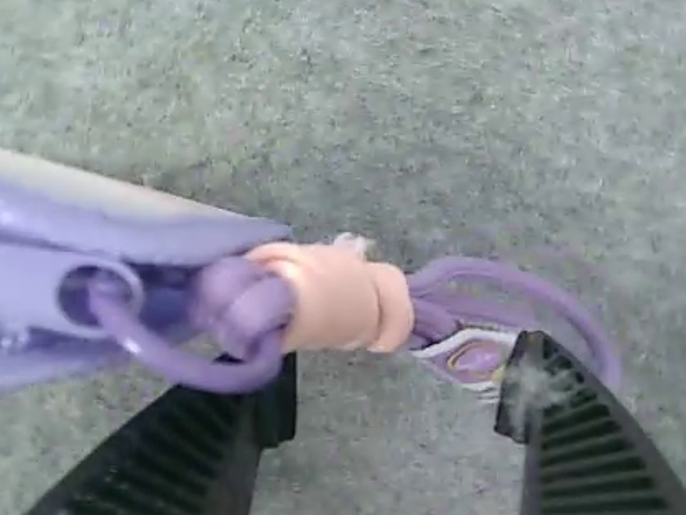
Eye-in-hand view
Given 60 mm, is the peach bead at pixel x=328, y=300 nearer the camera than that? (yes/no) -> No
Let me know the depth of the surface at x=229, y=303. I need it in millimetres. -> 91 mm
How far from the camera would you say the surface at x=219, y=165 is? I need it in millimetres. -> 291 mm
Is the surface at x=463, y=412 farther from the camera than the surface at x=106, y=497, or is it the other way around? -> The surface at x=463, y=412
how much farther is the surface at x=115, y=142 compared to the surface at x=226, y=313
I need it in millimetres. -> 208 mm
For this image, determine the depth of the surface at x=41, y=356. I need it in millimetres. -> 83 mm
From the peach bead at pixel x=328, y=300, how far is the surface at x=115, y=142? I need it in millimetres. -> 223 mm
